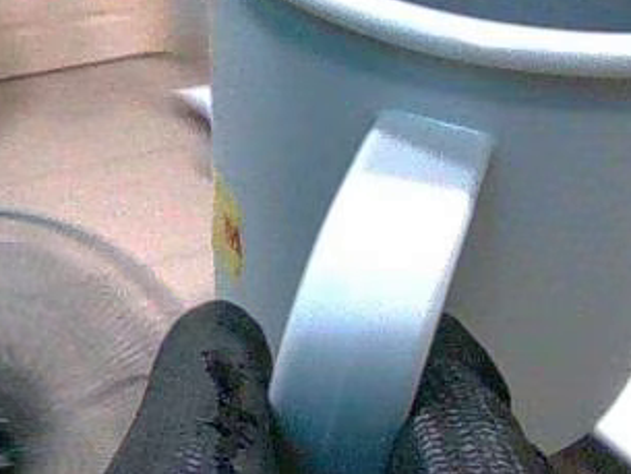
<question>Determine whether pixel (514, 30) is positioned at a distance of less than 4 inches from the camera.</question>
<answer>Yes</answer>
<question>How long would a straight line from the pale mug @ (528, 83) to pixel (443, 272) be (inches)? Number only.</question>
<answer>0.9</answer>
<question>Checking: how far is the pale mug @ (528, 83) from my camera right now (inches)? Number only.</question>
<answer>3.2</answer>
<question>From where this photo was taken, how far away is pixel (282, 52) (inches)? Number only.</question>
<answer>3.7</answer>
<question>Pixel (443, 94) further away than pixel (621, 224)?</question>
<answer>No</answer>
